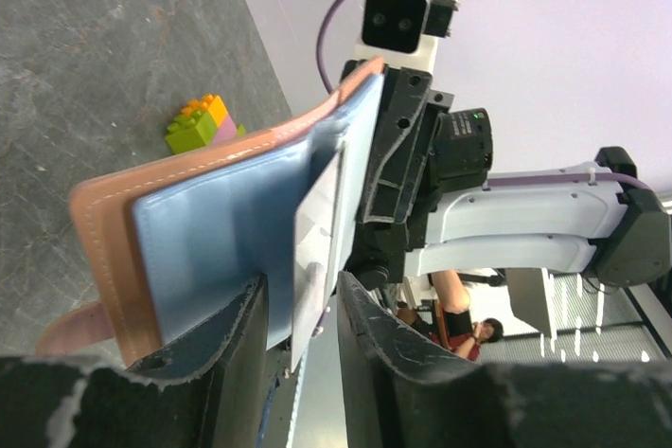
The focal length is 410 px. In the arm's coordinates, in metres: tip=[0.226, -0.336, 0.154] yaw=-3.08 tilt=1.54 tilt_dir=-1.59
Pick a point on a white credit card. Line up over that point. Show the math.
White credit card: at (318, 206)
Going straight down, the gripper lands at: (29, 338)
Gap right in the image: about -0.022 m (as if seen from straight overhead; perspective puts the point's pixel right of the landing spot)
Gap up in the image: about 0.012 m
Image right, in the arm's axes = (cos(yaw), sin(yaw)) = (cos(-3.08), sin(-3.08)) = (-0.998, -0.062)
Image up, in the arm's axes = (-sin(yaw), cos(yaw)) = (0.062, -0.998)
Move = gap right * image right + gap up * image up = -0.022 * (-0.998, -0.062) + 0.012 * (0.062, -0.998) = (0.023, -0.011) m
New position = tip + move = (0.226, -0.336) + (0.023, -0.011) = (0.249, -0.347) m
Distance to move = sqrt(0.023^2 + (-0.011)^2) = 0.025 m
Lined up before the move (within 0.02 m)? 0.025 >= 0.02, so no
